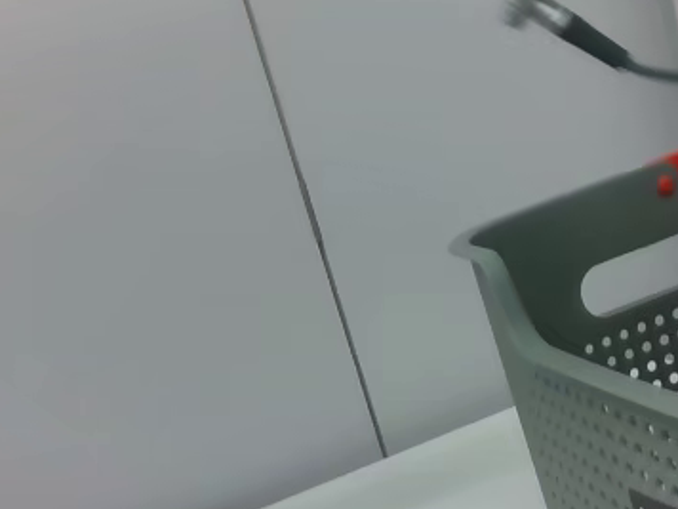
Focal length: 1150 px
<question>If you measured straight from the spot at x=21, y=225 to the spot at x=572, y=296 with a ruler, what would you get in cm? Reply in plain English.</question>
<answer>The spot at x=21, y=225 and the spot at x=572, y=296 sit about 39.7 cm from each other.</answer>
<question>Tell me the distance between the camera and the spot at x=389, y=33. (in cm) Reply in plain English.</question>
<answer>Judging by eye, the spot at x=389, y=33 is 84.3 cm from the camera.</answer>
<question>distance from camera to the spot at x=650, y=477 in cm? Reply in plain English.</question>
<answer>From the lens, the spot at x=650, y=477 is about 39.5 cm away.</answer>
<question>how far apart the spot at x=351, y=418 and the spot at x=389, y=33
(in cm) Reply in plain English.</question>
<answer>The direct distance between the spot at x=351, y=418 and the spot at x=389, y=33 works out to 28.4 cm.</answer>
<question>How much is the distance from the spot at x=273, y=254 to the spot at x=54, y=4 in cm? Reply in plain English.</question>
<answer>Between the spot at x=273, y=254 and the spot at x=54, y=4, the distance is 22.4 cm.</answer>
